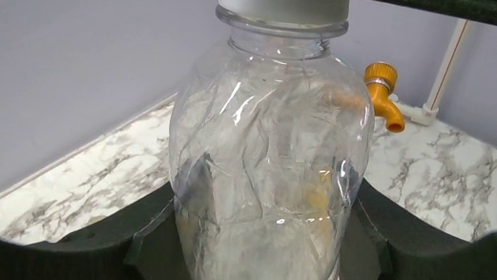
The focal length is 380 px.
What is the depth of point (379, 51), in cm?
91.1
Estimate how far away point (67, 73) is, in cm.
64.8
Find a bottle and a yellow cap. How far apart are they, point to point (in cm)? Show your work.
Bottle: at (272, 120), depth ≈ 8.6 cm
Yellow cap: at (383, 71), depth ≈ 43.1 cm
Difference in the image plane ≈ 12.5 cm
Depth difference = 43.1 - 8.6 = 34.5 cm
Straight-line distance = √(difference in the image plane² + depth difference²) = √(12.5² + 34.5²) = 36.7 cm
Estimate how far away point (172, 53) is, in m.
0.822
